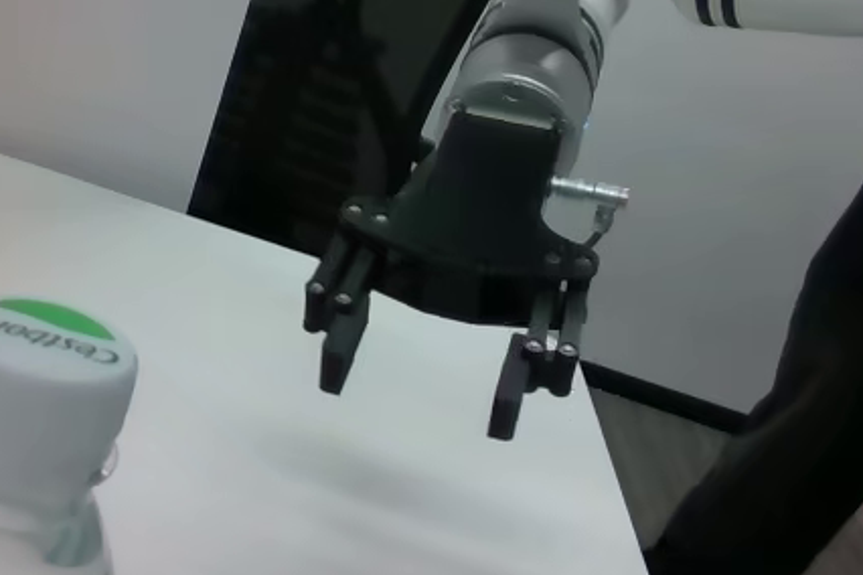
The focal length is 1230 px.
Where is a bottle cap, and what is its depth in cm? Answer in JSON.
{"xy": [31, 377], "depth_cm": 18.3}
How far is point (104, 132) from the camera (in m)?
0.88
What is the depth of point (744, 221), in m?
2.62
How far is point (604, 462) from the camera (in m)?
0.66
